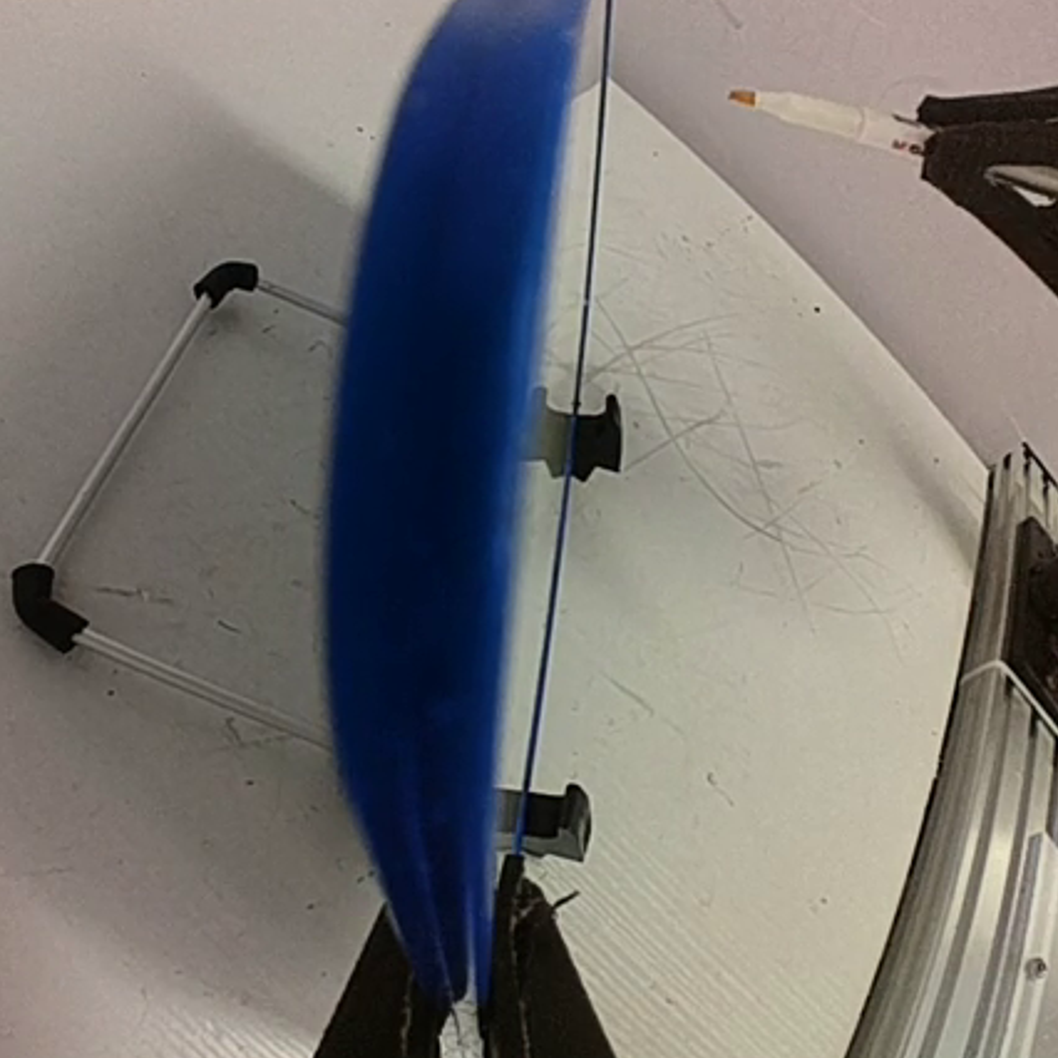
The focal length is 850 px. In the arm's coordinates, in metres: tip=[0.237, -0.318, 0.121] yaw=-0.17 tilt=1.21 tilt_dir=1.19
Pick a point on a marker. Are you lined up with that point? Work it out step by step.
Marker: at (858, 125)
Where the gripper would land if lowered straight down: (230, 983)
Gap right in the image ≈ 0.074 m
Gap up in the image ≈ 0.170 m
Image right, in the arm's axes = (cos(yaw), sin(yaw)) = (cos(-0.17), sin(-0.17)) = (0.986, -0.169)
Image up, in the arm's axes = (-sin(yaw), cos(yaw)) = (0.169, 0.986)
Move = gap right · image right + gap up · image up = 0.074 · (0.986, -0.169) + 0.170 · (0.169, 0.986) = (0.102, 0.155) m
New position = tip + move = (0.237, -0.318) + (0.102, 0.155) = (0.339, -0.163) m
Distance to move = √(0.102² + 0.155²) = 0.186 m
Lined up (within 0.02 m)? 0.186 ≥ 0.02, so no
